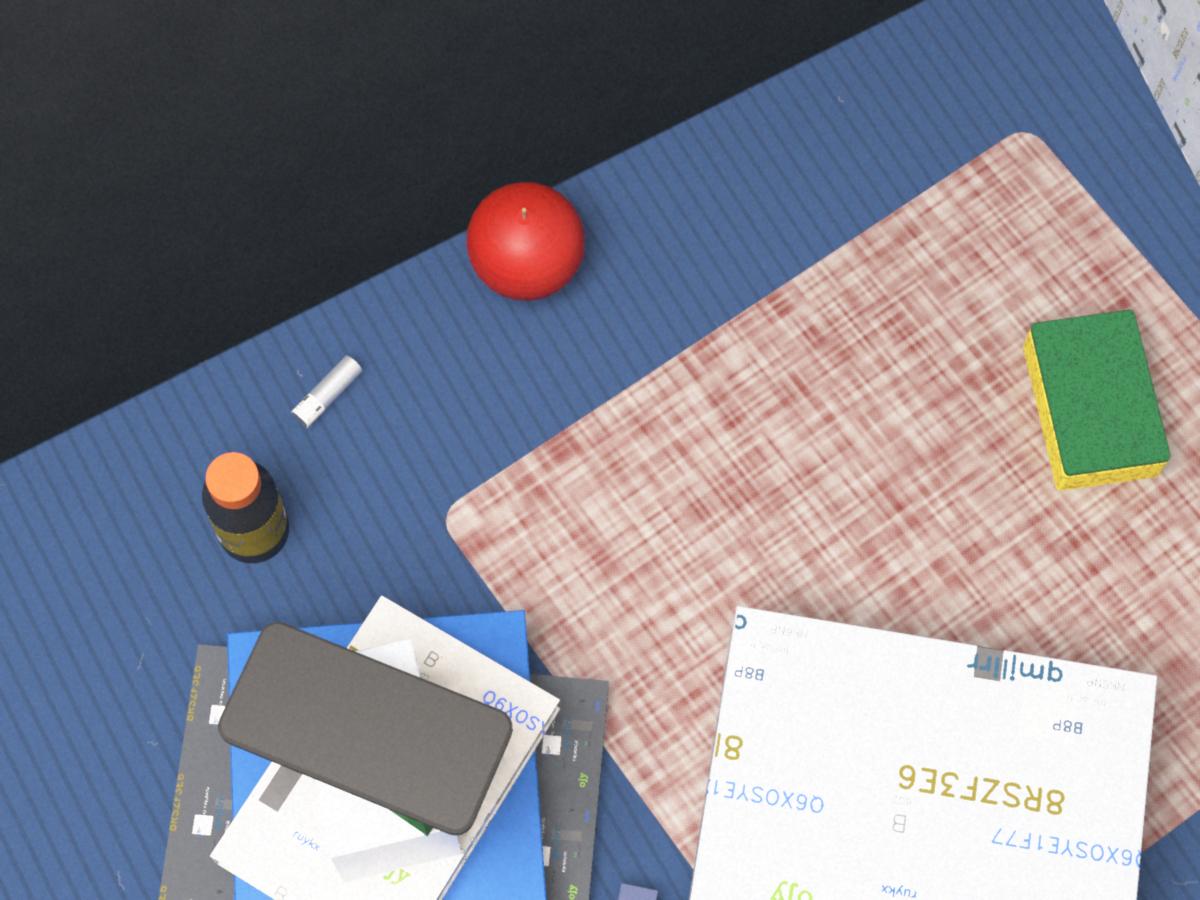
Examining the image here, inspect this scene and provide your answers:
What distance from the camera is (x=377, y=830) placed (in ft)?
4.095

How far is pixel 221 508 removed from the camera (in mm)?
1373

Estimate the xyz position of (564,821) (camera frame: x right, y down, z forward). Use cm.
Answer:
(-2.1, 21.5, 137.7)

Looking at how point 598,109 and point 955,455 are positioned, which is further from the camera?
point 598,109

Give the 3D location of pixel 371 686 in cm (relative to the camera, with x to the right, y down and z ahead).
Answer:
(-11.8, 12.2, 122.1)

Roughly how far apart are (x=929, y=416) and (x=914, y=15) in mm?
287

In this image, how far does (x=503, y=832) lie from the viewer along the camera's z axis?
52.89 inches

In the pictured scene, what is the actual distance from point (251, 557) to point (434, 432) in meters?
0.138

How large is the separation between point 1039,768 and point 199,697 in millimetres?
489

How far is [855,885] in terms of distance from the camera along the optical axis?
1294 millimetres

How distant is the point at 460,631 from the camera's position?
138.5 centimetres

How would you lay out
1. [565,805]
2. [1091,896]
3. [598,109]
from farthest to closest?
1. [598,109]
2. [565,805]
3. [1091,896]

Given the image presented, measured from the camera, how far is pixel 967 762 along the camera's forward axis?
51.88 inches

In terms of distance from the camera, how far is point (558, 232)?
1454 millimetres

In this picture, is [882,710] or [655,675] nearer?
[882,710]

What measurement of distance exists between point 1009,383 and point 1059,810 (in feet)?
0.983

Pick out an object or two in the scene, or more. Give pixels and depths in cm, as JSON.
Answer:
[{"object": "phone", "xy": [366, 728], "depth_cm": 121.3}, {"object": "sponge", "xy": [1096, 400], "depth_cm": 144.8}]

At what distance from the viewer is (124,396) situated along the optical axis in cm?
188.7
